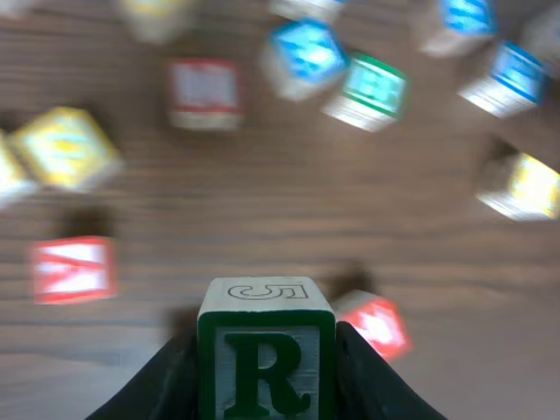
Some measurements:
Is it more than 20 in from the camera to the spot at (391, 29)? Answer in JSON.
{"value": false}
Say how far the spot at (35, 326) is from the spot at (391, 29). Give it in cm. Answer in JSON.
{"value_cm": 29.2}
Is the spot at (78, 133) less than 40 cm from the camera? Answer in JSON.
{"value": true}
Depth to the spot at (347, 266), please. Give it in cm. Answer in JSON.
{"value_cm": 24.7}
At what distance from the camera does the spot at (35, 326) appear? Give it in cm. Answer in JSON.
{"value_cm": 19.6}
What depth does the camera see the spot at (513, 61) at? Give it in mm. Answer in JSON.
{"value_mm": 255}
